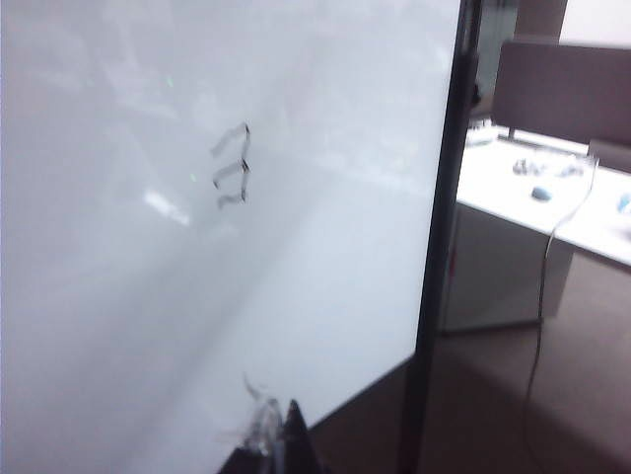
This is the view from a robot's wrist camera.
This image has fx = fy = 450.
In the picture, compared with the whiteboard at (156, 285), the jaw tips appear lower.
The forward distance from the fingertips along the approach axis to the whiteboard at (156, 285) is 26.0 cm.
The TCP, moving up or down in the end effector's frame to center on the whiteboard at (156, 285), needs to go 14.9 cm down.
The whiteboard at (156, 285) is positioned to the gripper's left.
